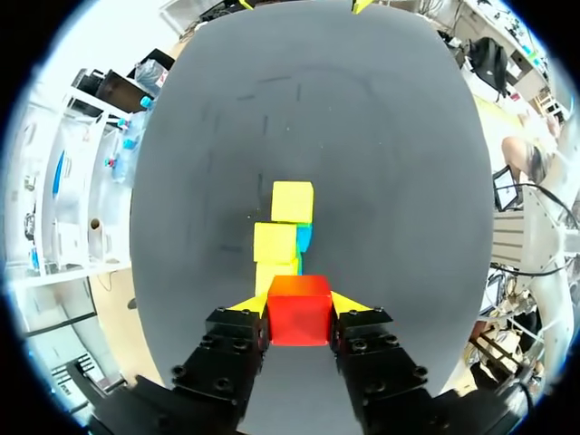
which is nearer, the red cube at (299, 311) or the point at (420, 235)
the red cube at (299, 311)
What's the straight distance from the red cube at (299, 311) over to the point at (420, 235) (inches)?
roughly 8 inches
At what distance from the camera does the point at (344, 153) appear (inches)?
roughly 9 inches
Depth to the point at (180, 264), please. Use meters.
roughly 0.26 meters
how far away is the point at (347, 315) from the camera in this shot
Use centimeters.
roughly 8 centimeters
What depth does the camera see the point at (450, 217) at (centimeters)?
roughly 21 centimeters
